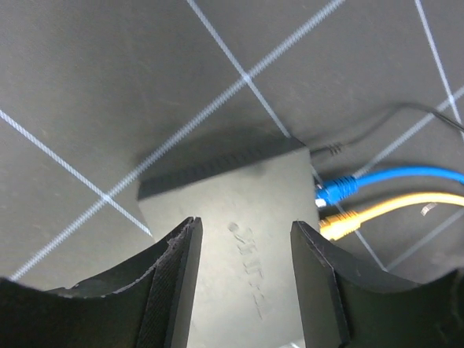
Camera view: the yellow plug at (334, 227) left or right of the gripper?
[A] left
[B] right
[B]
From the camera, how far is the yellow plug at (334, 227)?
[A] 22 cm
[B] 45 cm
[A]
